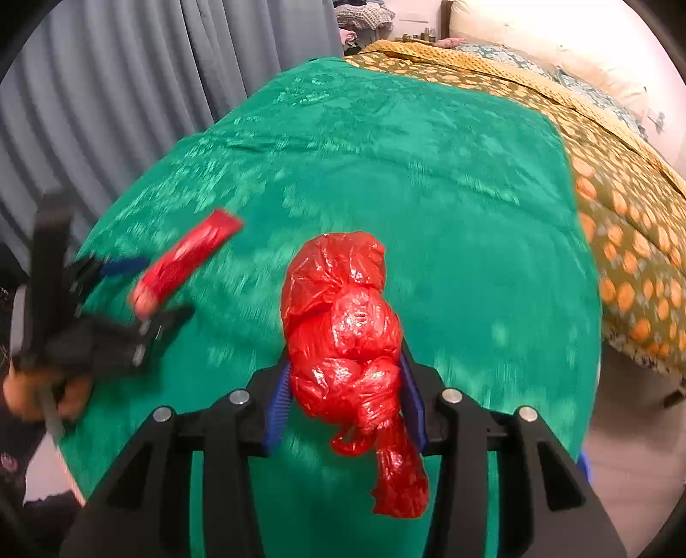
**What's the z-distance of the surface at column 172, row 292 from the camera?
a. 19 cm
b. 83 cm
c. 51 cm
d. 31 cm**
a.

**Tell me the distance from the viewpoint to the surface at column 198, row 120.
a. 168 cm
b. 101 cm**
b.

**Need the closer of the surface at column 194, row 482 and the surface at column 539, row 183 to the camera.
a. the surface at column 194, row 482
b. the surface at column 539, row 183**
a.

